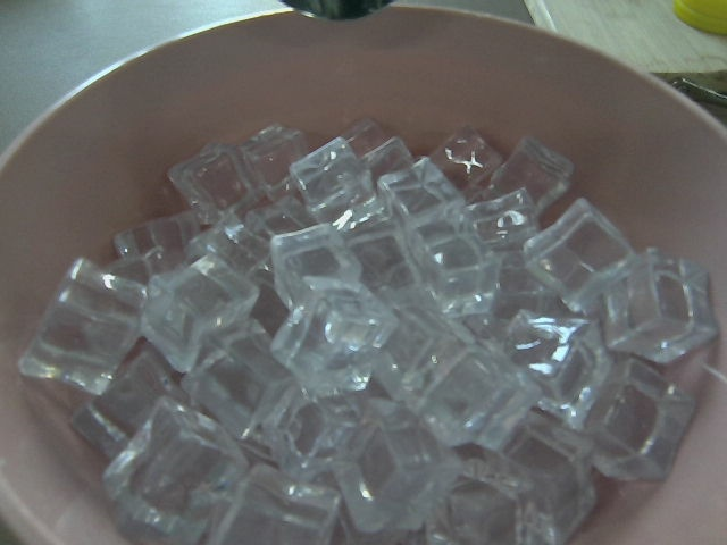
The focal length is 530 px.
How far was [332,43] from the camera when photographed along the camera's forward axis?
0.705 feet

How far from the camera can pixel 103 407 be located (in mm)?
173

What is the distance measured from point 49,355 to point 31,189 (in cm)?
5.9

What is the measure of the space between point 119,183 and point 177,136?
3.0 centimetres

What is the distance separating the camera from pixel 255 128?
23.3cm

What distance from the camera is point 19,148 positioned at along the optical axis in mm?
179

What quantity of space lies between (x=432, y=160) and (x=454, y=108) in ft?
0.079

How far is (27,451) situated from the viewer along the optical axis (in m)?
0.138

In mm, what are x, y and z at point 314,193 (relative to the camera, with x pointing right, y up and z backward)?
(-21, 34, -217)

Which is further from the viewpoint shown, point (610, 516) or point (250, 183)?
point (250, 183)

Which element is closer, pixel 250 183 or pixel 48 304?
pixel 48 304

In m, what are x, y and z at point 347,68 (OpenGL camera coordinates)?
(-0.007, 0.087, -0.221)

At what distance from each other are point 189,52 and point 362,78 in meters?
0.070

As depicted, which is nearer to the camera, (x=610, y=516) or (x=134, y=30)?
(x=610, y=516)

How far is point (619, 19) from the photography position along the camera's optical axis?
0.364 meters

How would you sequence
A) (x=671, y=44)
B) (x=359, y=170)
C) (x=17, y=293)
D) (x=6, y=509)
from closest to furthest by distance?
(x=6, y=509), (x=17, y=293), (x=359, y=170), (x=671, y=44)

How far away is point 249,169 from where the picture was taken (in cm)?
22.8

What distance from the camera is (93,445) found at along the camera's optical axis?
165mm

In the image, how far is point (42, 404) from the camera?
161 millimetres

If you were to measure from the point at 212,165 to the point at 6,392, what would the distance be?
116 millimetres

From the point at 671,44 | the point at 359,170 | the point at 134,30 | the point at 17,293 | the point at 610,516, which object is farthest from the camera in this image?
the point at 134,30

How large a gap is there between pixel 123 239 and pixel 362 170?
10.1cm

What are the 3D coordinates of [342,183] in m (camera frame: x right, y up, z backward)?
(-0.009, 0.038, -0.216)
